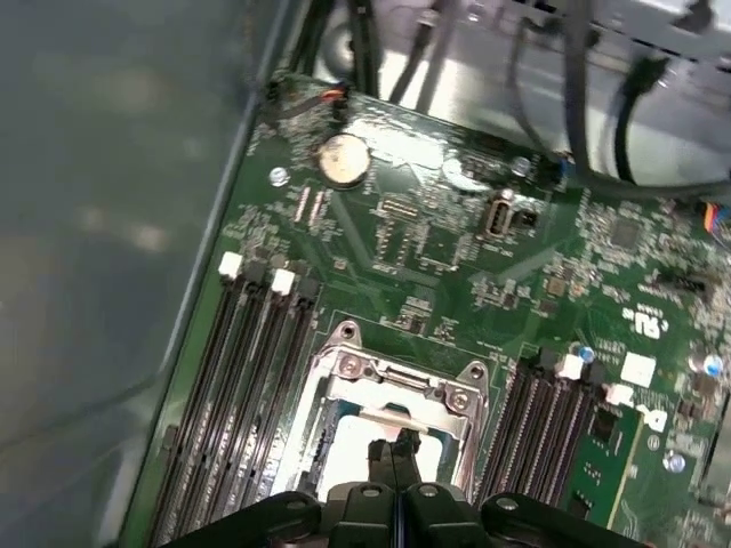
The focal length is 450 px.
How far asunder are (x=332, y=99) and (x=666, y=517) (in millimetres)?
222

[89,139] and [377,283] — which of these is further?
[377,283]

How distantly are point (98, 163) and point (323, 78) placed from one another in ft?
0.432

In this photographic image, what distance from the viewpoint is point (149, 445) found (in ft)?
0.610

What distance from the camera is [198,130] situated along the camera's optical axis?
14.6 cm

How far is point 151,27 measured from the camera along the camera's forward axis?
0.340ft

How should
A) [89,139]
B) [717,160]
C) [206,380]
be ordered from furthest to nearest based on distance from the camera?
[717,160], [206,380], [89,139]

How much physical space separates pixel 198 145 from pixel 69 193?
0.062 meters

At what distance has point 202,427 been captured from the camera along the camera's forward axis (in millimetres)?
184

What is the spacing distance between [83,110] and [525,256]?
0.533ft

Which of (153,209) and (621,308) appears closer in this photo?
(153,209)

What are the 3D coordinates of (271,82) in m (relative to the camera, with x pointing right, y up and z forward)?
(-0.037, 0.080, 0.181)

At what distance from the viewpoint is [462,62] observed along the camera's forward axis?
8.11 inches

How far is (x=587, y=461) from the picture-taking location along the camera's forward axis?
0.579 feet

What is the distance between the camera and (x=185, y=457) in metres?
0.183

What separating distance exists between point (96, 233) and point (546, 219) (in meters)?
0.165

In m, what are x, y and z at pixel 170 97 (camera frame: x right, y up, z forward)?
(-0.052, 0.050, 0.122)

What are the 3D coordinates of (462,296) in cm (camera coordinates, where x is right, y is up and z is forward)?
(4.1, -0.7, 19.0)

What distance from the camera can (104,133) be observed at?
99mm

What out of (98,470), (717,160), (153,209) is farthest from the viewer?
(717,160)

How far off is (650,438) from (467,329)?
93mm

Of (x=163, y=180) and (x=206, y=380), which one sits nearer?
(x=163, y=180)

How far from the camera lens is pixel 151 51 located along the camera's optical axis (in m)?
0.106
